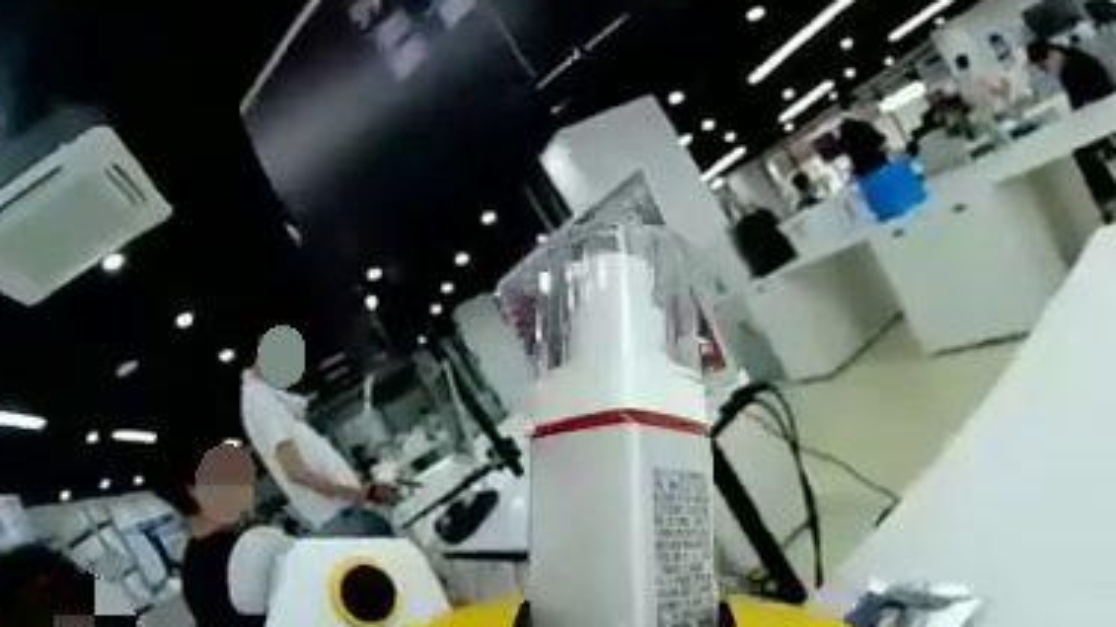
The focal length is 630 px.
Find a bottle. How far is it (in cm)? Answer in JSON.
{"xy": [623, 592], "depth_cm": 9.4}
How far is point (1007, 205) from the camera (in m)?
2.339
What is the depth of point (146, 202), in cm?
210.1
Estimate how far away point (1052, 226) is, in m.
2.501
